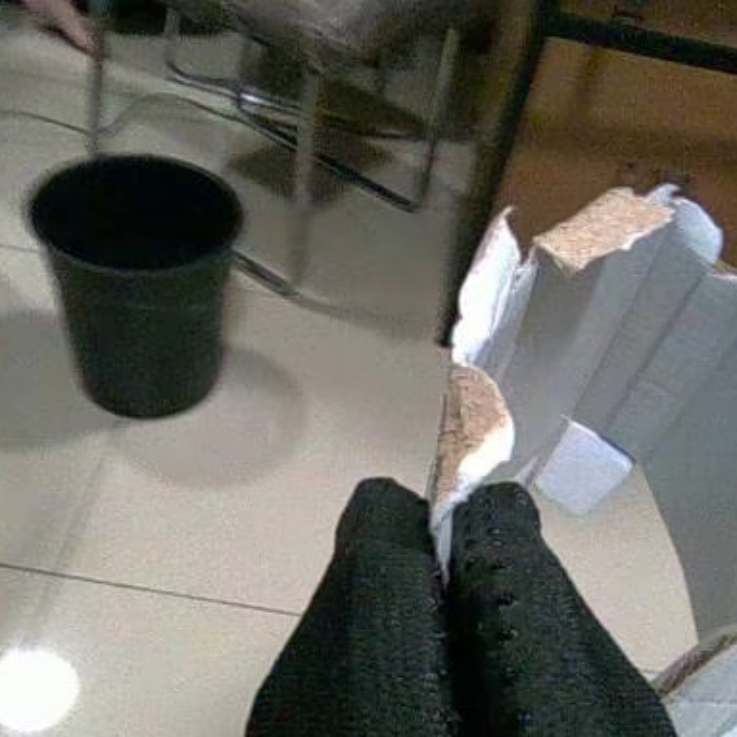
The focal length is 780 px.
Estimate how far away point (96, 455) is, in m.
0.956
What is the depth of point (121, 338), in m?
0.887
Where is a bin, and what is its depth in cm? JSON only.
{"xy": [141, 281], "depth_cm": 82.3}
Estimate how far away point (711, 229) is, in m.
0.138
